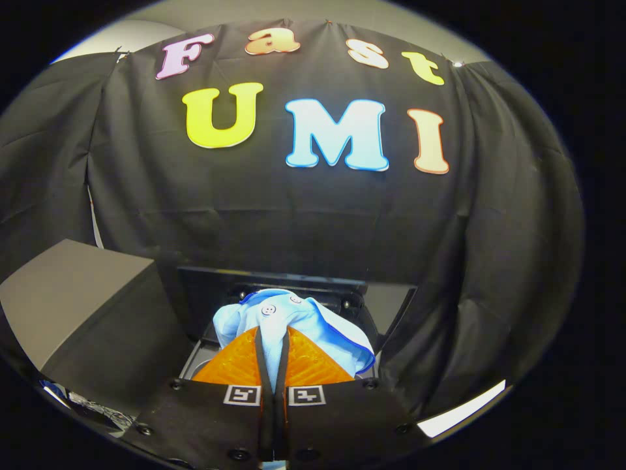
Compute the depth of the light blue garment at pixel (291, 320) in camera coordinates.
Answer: 13.2 centimeters
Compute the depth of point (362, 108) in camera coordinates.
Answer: 60.7 centimeters
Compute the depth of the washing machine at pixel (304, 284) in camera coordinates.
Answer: 27.5 centimeters
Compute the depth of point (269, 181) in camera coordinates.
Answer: 72.0 centimeters
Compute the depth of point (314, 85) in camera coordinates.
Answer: 58.3 centimeters
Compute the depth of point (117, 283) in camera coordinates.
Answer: 20.4 centimeters
